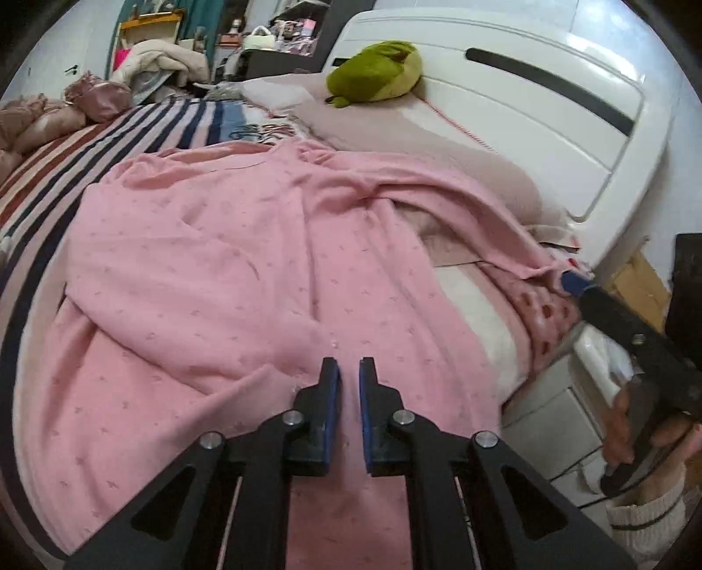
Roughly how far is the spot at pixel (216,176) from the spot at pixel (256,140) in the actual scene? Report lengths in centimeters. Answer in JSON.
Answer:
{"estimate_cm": 22.4}
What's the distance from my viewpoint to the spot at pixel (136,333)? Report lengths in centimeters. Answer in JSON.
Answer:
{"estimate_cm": 11.8}
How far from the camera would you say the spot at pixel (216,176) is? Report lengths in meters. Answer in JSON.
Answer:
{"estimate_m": 0.291}
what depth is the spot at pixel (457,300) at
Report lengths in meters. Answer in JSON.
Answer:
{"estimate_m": 0.236}
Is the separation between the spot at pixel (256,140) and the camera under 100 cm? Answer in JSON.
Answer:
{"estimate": true}
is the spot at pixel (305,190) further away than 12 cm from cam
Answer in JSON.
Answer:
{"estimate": true}
